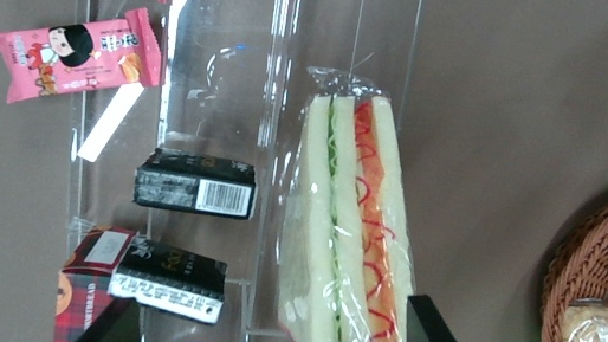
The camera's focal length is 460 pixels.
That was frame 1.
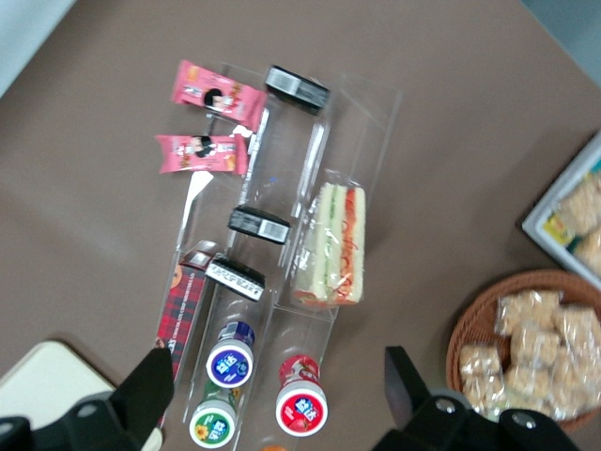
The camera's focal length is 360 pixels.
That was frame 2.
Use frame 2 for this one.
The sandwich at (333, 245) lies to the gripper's right.
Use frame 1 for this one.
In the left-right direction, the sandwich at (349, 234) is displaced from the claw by 3.1 cm to the right.
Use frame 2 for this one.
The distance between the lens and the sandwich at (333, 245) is 36.8 cm.
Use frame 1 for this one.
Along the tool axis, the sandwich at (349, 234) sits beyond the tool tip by 6.7 cm.
